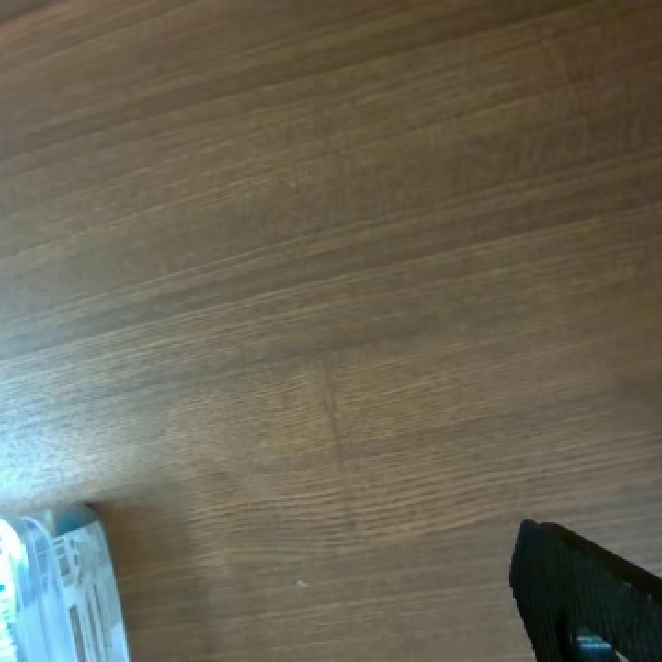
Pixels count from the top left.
Input: would 3 inches of forward travel leave the gripper short of the container seen at [30, 596]
Output: yes
Input: wrist cam: the container seen at [30, 596] above or below the jaws' center line, how far
(in inches)
Output: 6.0 down
Input: need to line the fingers up with the container seen at [30, 596], which way, left or right?
Output: left
